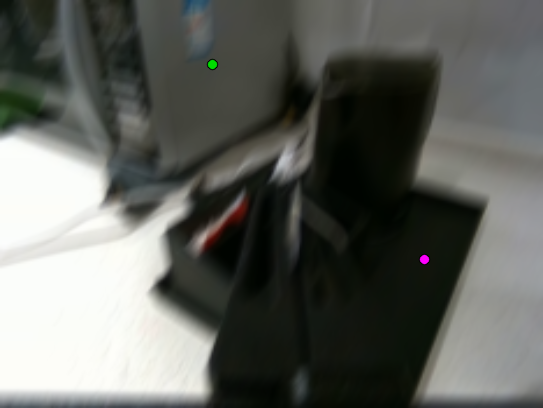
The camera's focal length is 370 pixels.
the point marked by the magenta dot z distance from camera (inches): 16
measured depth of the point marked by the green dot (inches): 21
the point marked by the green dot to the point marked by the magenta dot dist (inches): 15
